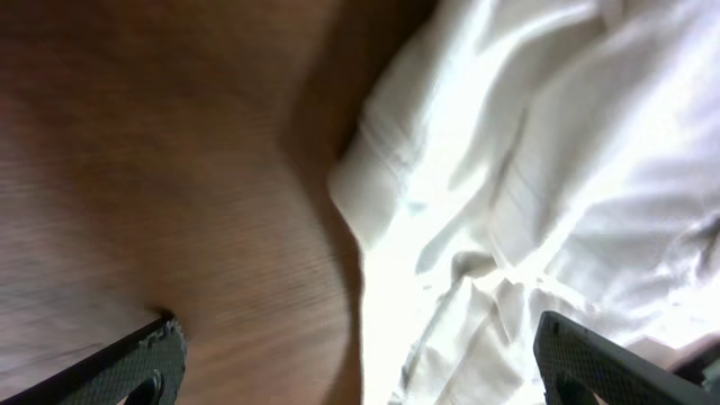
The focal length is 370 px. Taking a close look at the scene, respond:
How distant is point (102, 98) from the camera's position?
6.4cm

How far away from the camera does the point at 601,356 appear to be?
0.070 metres

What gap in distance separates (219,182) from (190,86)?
21 mm

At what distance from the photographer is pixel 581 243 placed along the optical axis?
0.538 ft

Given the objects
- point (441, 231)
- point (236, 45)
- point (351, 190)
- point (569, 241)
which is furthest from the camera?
point (569, 241)

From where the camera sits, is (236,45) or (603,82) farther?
(603,82)

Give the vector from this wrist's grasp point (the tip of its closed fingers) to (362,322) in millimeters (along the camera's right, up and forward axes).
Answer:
(2, -8, 32)

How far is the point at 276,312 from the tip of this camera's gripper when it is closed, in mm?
27

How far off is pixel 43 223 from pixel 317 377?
0.098 m

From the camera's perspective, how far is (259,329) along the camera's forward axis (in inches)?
4.25

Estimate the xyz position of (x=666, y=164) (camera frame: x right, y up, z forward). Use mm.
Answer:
(135, 17, 159)

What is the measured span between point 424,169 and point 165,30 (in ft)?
0.215

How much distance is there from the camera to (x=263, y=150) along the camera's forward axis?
0.270 feet

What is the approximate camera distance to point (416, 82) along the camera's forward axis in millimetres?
84

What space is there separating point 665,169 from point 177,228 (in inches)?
7.68

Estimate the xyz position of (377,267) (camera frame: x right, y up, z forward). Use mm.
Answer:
(5, -20, 112)

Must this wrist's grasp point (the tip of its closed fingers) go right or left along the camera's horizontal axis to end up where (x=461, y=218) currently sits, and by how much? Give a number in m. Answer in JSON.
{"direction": "right", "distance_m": 0.034}

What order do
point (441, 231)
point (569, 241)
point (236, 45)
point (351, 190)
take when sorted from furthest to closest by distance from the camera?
point (569, 241)
point (441, 231)
point (351, 190)
point (236, 45)

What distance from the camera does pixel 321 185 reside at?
0.094 meters

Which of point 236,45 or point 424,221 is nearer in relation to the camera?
point 236,45

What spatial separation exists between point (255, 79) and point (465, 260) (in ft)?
0.304

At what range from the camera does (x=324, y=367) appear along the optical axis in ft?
0.430

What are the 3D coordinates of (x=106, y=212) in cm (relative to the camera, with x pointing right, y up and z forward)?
(-5.2, -0.2, 7.4)

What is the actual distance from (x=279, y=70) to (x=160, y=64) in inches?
0.87

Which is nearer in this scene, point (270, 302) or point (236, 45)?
point (236, 45)

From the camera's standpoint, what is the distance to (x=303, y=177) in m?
0.090

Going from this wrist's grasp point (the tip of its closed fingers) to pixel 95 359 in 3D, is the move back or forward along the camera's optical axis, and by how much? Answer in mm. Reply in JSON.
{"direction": "back", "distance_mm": 26}
